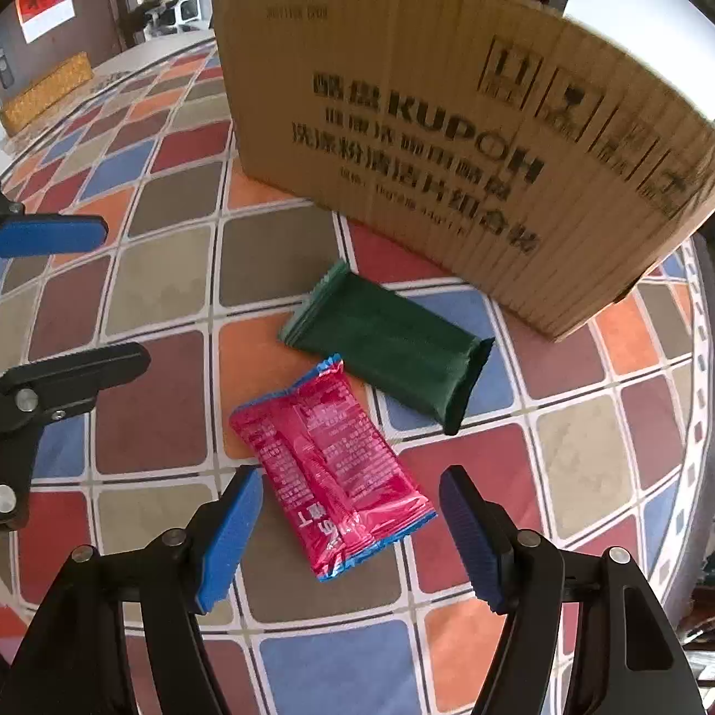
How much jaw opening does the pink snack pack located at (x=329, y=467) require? About 1.9 inches
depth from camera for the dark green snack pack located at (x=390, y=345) About 5.8 inches
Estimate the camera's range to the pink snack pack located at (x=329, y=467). About 5.0 inches
